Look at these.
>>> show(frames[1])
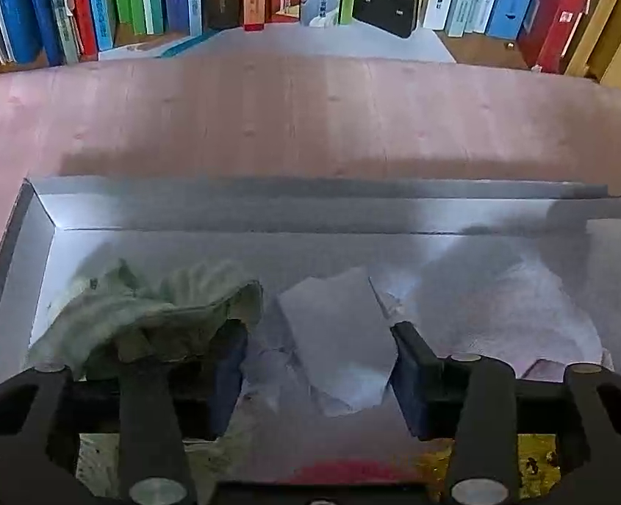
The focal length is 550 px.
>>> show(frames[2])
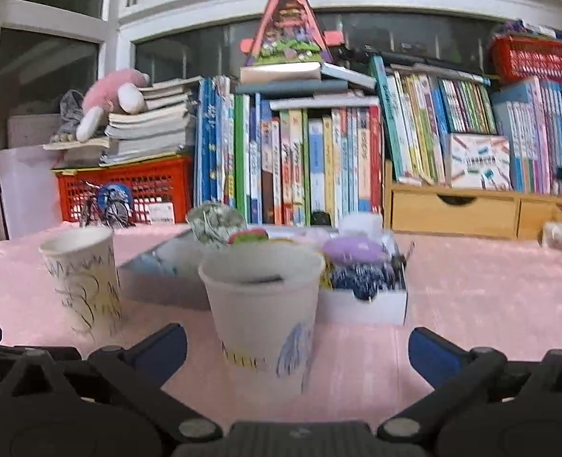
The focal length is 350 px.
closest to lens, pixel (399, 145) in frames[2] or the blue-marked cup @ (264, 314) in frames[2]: The blue-marked cup @ (264, 314) in frames[2].
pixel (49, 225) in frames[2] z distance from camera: 71.4 centimetres.
